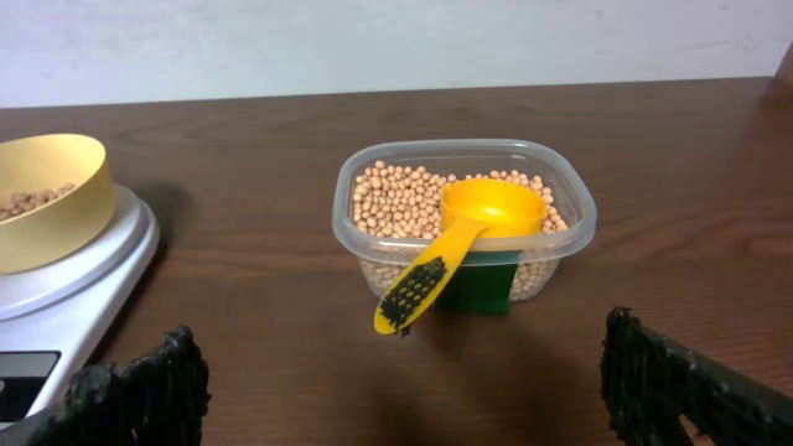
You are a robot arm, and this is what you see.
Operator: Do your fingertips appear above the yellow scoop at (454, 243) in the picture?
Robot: no
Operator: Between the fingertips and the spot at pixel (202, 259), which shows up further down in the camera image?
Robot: the fingertips
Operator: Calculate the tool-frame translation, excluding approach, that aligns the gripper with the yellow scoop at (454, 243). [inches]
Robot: right: 1.2, then down: 1.0
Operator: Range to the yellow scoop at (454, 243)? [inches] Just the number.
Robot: 8.2
